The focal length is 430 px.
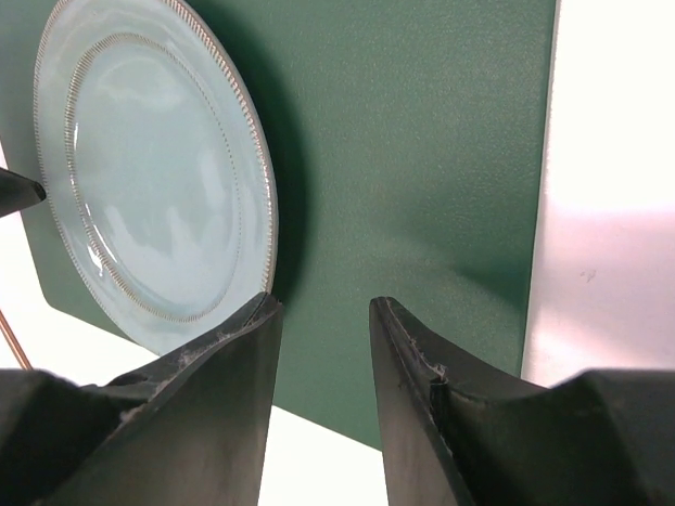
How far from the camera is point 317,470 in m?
0.259

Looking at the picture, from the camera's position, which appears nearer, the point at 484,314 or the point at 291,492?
the point at 484,314

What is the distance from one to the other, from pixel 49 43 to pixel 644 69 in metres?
0.300

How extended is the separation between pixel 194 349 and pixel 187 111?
16.5cm

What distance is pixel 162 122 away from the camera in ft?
0.764

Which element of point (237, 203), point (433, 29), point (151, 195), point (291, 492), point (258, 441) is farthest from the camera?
point (291, 492)

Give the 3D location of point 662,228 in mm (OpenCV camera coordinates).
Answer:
(99, -8, 130)

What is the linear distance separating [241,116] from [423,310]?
11.5cm

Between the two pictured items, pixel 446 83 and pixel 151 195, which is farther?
pixel 151 195

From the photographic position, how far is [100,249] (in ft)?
1.006

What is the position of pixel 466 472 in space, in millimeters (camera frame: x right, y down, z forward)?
(18, 30, 58)

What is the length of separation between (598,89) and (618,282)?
0.204ft

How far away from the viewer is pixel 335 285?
0.676 feet

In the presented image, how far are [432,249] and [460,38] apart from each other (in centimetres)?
7.8

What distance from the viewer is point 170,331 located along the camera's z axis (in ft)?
0.890

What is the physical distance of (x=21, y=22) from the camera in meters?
0.298

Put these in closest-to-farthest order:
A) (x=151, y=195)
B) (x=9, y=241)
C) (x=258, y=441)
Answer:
(x=258, y=441) < (x=151, y=195) < (x=9, y=241)

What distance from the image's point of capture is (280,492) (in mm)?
288

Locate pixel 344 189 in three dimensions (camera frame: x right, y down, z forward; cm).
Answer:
(0.3, -2.8, 18.7)

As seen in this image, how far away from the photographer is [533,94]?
0.137 m

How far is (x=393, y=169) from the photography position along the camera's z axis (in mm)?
172

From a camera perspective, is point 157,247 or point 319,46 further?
point 157,247

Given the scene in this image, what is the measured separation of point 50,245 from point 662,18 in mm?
441
